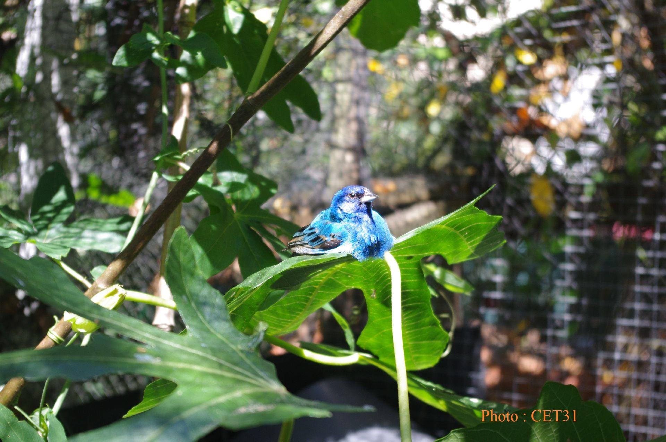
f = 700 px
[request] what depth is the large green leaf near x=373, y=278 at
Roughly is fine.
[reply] It's about 53 cm away.
